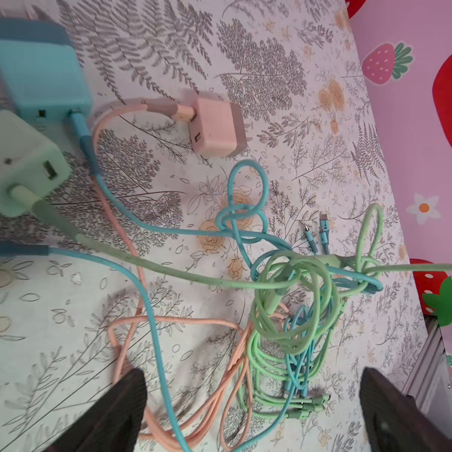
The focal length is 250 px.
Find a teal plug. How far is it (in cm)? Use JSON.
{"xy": [30, 49], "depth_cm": 15.0}
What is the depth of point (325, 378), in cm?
30.9
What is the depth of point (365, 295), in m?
0.385
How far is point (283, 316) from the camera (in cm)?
27.4
